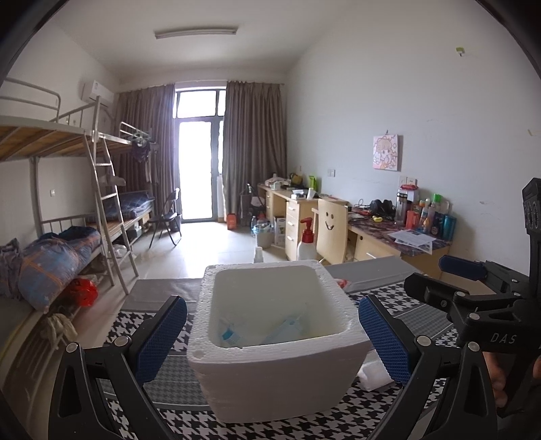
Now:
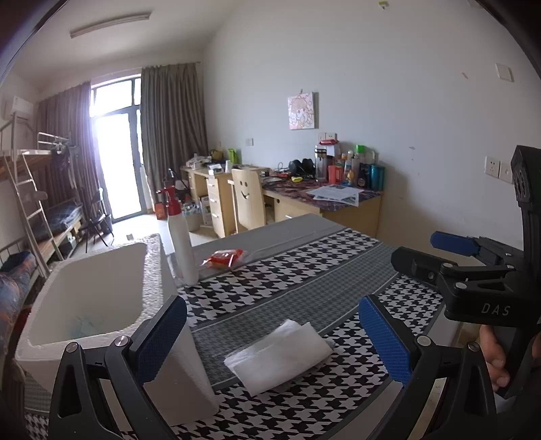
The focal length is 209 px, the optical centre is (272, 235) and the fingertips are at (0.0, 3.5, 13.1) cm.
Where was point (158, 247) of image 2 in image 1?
[327, 273]
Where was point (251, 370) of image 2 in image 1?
[373, 371]
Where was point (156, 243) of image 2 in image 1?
[323, 269]
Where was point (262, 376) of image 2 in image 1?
[379, 377]
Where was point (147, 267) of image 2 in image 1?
[331, 288]
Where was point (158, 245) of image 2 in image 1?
[325, 271]
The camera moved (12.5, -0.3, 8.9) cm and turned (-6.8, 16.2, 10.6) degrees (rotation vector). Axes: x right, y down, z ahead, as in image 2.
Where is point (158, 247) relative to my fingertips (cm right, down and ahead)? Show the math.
In image 1: (327, 273)
Lens distortion: too large to triangulate
Depth ≈ 20.6 cm
Right of the camera ≈ -12.6 cm
Down from the camera ≈ 1.3 cm
Offset = (right, down, depth) - fingertips = (-12.6, 1.3, 20.6) - (0.0, 3.5, 13.1) = (-12.6, -2.2, 7.5) cm
Between the fingers? no
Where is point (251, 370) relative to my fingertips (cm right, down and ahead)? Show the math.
In image 1: (373, 371)
Lens distortion: too large to triangulate
Depth ≈ 17.7 cm
Right of the camera ≈ -2.1 cm
Down from the camera ≈ 13.5 cm
Offset = (right, down, depth) - fingertips = (-2.1, 13.5, 17.7) - (0.0, 3.5, 13.1) = (-2.1, 10.0, 4.6) cm
Between the fingers? no
